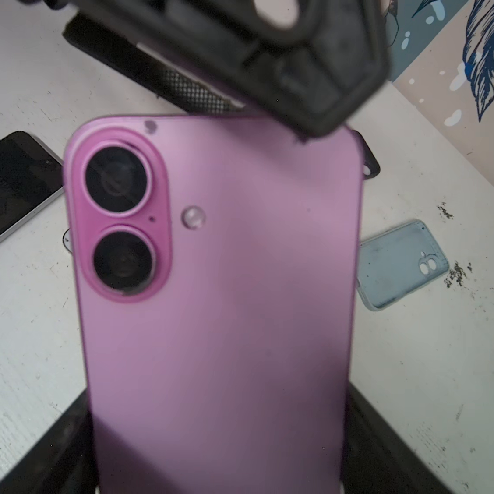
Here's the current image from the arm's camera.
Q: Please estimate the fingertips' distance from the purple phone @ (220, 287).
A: Straight-line range from the fingertips to the purple phone @ (220, 287): 4.3 centimeters.
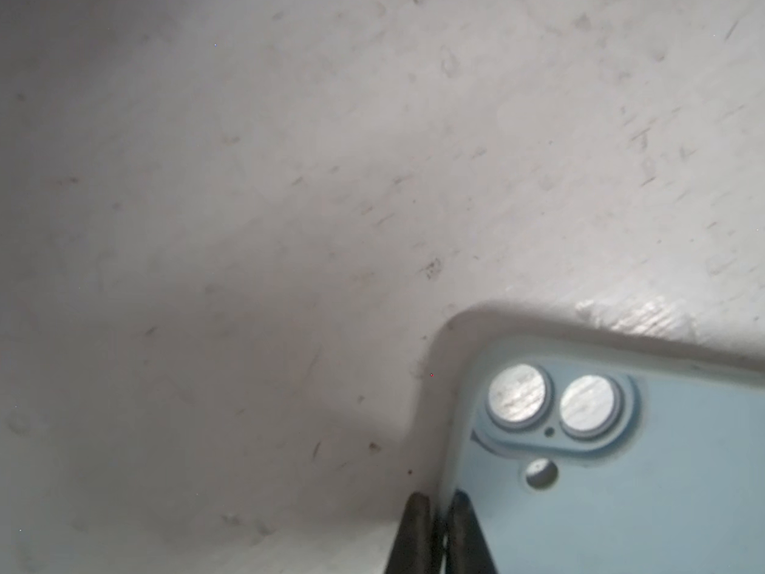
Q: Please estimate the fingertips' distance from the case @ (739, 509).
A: Straight-line range from the fingertips to the case @ (739, 509): 7.9 centimeters.
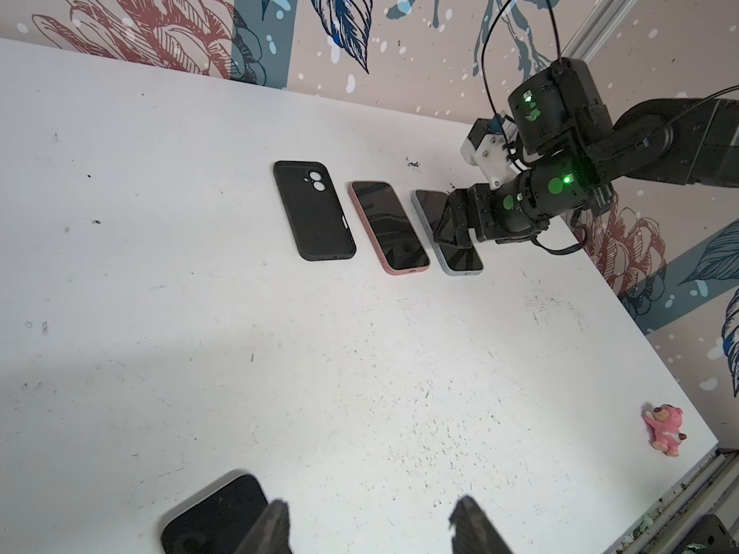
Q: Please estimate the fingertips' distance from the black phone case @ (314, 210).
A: Straight-line range from the fingertips to the black phone case @ (314, 210): 40.9 centimeters.
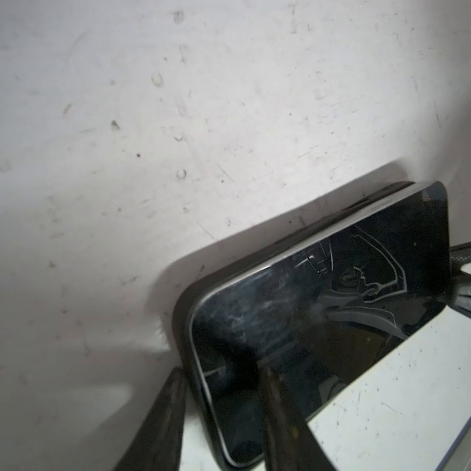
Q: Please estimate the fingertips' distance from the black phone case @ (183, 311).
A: Straight-line range from the fingertips to the black phone case @ (183, 311): 2.9 centimeters.
